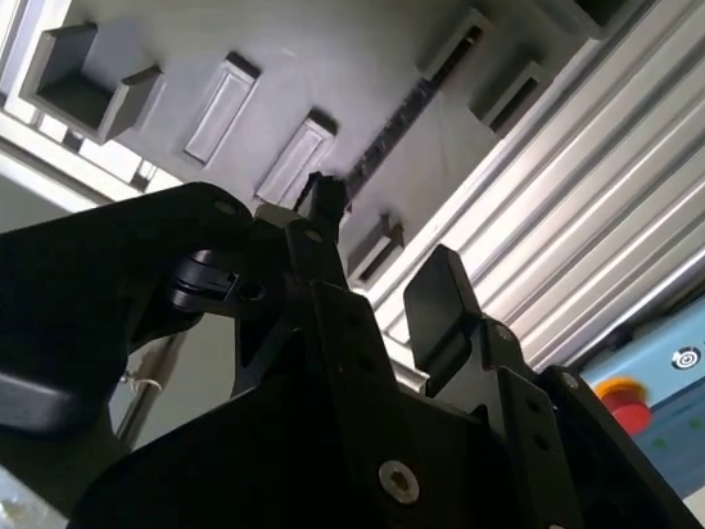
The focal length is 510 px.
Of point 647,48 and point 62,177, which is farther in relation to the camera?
point 62,177

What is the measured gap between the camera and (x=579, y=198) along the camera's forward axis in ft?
0.952

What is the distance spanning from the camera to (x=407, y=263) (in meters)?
0.315

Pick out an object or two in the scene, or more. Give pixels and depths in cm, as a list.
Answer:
- tray [339,28]: 23.9 cm
- ram [396,120]: 26.0 cm

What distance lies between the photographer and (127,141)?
267mm

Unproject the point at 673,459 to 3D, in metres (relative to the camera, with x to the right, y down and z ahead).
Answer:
(0.232, 0.140, 0.360)

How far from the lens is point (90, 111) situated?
0.238m

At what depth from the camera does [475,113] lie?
25.8 cm

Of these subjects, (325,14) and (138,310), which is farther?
(325,14)

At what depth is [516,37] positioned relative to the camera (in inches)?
9.43

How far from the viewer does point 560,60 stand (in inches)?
9.66

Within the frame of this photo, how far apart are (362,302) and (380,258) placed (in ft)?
0.623

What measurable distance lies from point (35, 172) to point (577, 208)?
1.020ft

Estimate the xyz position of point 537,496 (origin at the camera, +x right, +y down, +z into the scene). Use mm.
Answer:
(25, 32, 69)

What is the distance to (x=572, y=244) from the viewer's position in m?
0.305

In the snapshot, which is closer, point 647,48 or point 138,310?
point 138,310

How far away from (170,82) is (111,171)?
6.7 centimetres

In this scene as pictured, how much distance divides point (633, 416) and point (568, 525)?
11.24 inches
